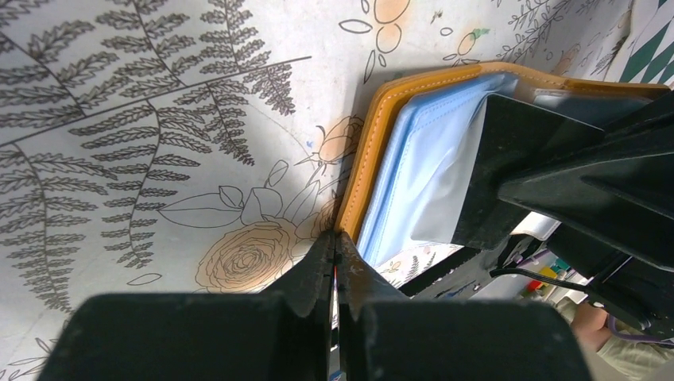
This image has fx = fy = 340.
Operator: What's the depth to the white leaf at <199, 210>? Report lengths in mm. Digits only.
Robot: 101
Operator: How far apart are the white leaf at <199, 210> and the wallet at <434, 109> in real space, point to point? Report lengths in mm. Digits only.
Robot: 86
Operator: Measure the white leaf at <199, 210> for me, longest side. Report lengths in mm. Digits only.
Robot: 24
